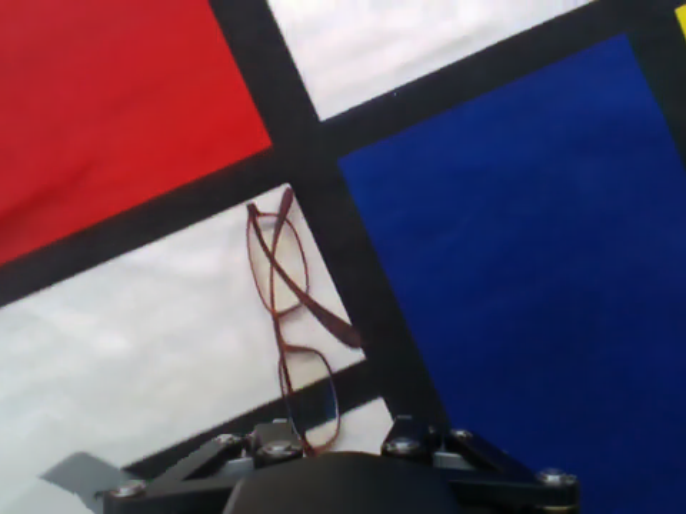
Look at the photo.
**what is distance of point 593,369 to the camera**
Approximately 32.0 centimeters.

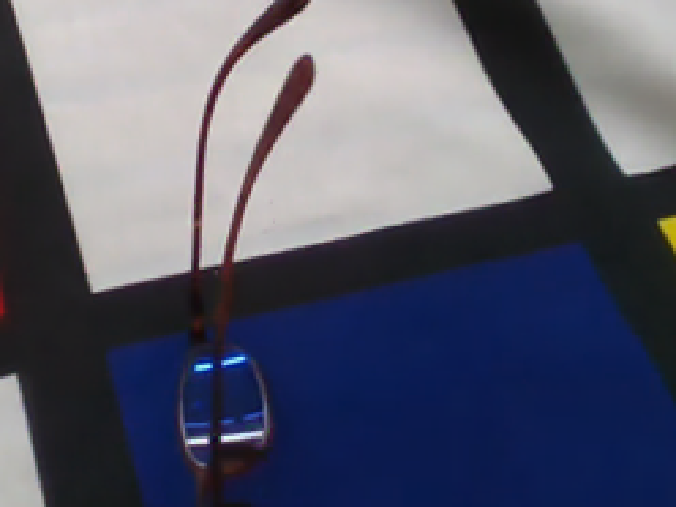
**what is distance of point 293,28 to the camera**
Approximately 45.2 centimeters.

